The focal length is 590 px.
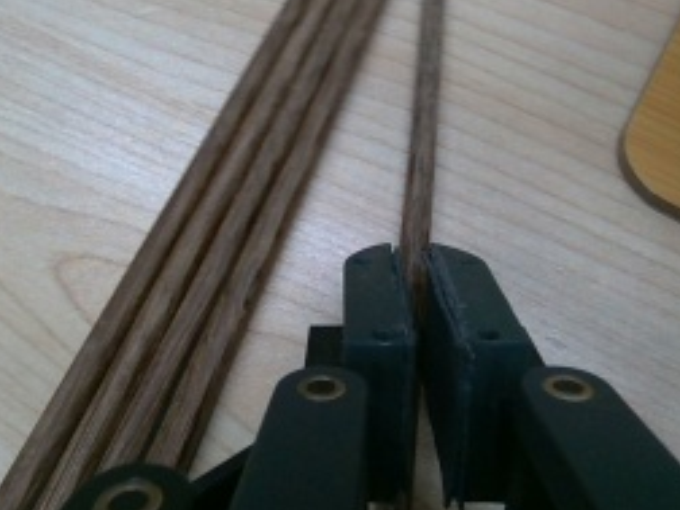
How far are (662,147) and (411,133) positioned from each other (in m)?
0.05

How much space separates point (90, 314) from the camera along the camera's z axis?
0.12 metres

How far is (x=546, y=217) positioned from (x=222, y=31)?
8.5 cm

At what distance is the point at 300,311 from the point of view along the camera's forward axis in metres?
0.12

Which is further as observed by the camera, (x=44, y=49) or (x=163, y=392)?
(x=44, y=49)

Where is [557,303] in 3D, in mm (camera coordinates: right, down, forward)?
(43, 10, 115)

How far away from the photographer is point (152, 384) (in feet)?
0.36

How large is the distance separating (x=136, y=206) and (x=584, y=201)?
0.09 meters

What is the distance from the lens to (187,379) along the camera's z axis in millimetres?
111

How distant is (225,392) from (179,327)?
0.01 m

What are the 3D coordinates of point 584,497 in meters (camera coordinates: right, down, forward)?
(0.022, 0.022, 0.051)

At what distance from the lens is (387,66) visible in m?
0.13

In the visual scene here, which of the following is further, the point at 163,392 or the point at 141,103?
the point at 141,103

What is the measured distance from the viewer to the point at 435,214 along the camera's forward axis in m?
0.12

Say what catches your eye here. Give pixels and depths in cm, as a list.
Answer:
- single dark wooden chopstick [425, 106]: 12.9 cm

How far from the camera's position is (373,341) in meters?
0.07

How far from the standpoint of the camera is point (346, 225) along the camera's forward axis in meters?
0.12
